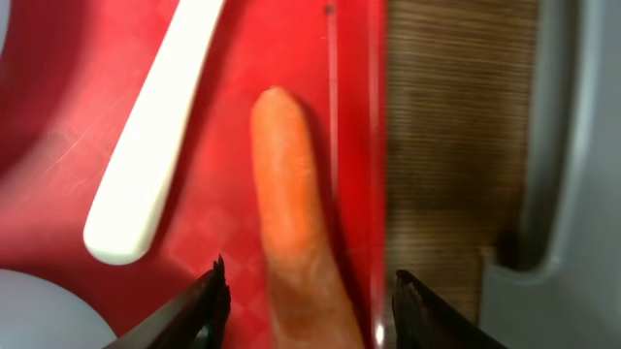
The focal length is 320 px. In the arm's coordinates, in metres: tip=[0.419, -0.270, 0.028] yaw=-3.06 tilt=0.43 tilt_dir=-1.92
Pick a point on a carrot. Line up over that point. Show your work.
Carrot: pixel (313, 319)
Spot straight below the gripper: (302, 274)
Error right in the picture: about 0.004 m
Error up in the picture: about -0.014 m
Picture right, in the arm's axes = (cos(yaw), sin(yaw)) = (cos(-3.06), sin(-3.06)) = (-0.997, -0.082)
Picture up, in the arm's axes = (-sin(yaw), cos(yaw)) = (0.082, -0.997)
Move = error right * picture right + error up * picture up = 0.004 * (-0.997, -0.082) + (-0.014) * (0.082, -0.997) = (-0.005, 0.014) m
Goal = tip + move = (0.419, -0.270) + (-0.005, 0.014) = (0.414, -0.256) m
Distance to move = sqrt((-0.005)^2 + 0.014^2) = 0.015 m
Lined up already (within 0.02 m)? 0.015 < 0.02, so yes
